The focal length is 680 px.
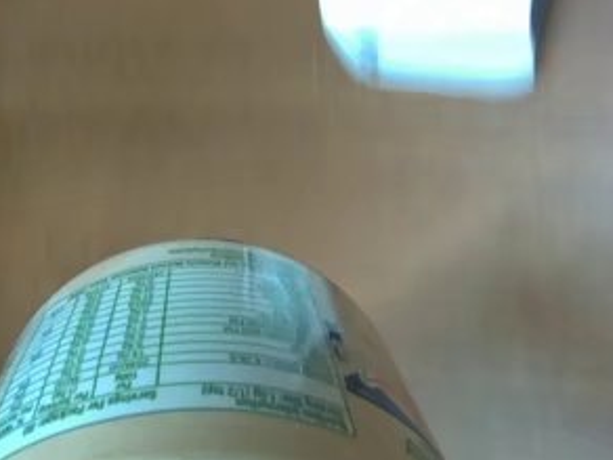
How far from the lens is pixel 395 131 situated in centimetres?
33.6

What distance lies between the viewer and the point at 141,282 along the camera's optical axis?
94 mm

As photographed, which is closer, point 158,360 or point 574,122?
point 158,360

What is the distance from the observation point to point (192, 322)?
0.274 feet

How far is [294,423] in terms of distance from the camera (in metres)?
0.071

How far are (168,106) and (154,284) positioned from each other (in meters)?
0.323

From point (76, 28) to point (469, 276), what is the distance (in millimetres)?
298

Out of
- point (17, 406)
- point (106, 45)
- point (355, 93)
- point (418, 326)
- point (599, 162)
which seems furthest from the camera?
point (106, 45)

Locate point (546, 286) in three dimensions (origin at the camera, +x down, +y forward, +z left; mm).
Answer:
(24, 301, -100)

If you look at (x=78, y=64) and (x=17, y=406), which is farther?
(x=78, y=64)

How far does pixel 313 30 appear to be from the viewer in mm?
360

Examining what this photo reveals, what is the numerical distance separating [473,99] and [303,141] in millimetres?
86

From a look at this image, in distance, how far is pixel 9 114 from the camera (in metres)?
0.464

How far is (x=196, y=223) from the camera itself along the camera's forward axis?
38.5 centimetres

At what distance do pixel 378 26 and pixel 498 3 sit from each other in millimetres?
57

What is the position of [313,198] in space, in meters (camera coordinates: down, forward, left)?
(-0.016, 0.353, -0.003)

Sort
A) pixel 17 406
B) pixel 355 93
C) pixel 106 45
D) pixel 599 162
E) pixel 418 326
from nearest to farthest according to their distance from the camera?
pixel 17 406 < pixel 599 162 < pixel 418 326 < pixel 355 93 < pixel 106 45

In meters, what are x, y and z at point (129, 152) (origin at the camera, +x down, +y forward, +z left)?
(-0.048, 0.411, 0.109)

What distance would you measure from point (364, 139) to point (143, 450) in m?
0.290

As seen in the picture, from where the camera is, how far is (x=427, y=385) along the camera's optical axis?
32.1 centimetres

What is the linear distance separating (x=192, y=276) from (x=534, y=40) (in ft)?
0.816

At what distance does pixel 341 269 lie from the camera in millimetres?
344
